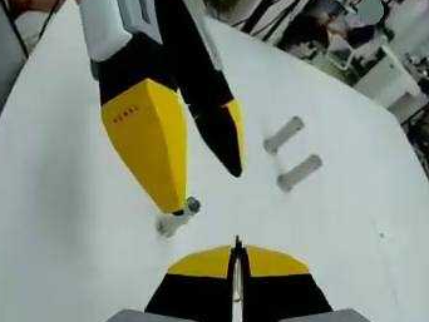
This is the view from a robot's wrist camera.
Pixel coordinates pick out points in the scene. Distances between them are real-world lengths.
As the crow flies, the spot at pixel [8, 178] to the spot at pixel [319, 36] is 2.488 metres.
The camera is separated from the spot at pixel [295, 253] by 0.301 metres.
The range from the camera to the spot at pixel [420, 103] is 3.119 metres.
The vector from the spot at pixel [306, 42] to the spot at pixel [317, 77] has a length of 1.826 metres.
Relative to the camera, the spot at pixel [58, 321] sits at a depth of 0.150 metres.
